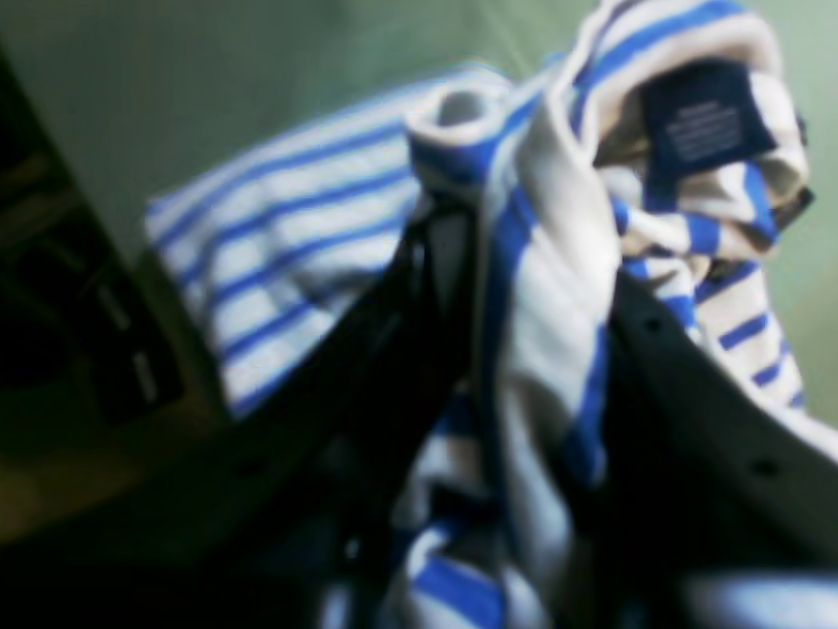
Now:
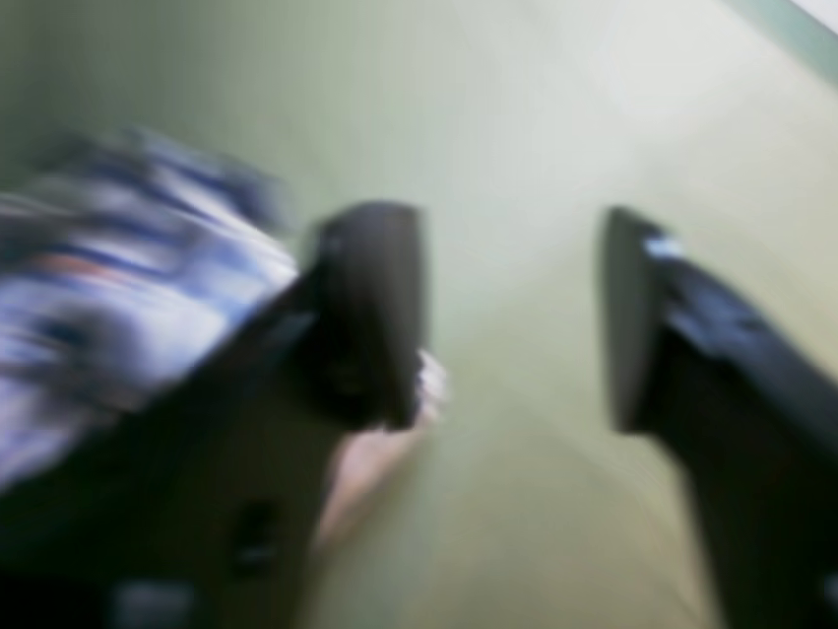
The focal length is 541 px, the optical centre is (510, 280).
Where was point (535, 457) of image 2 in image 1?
hidden
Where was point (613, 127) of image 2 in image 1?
out of view
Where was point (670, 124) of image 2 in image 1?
out of view
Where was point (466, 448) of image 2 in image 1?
hidden
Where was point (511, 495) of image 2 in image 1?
hidden
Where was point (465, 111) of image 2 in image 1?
[777, 32]
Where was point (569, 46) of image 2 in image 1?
out of view
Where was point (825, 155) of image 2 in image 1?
out of view
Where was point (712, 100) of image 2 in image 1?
out of view
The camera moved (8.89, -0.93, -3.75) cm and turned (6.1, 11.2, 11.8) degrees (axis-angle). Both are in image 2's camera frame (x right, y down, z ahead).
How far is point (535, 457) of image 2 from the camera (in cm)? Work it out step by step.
In image 1: hidden, so can't triangulate
Estimated depth ≈ 28.0 cm
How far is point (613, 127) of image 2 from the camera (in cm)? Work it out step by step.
In image 1: out of view, so can't triangulate
Estimated depth ≈ 39.0 cm
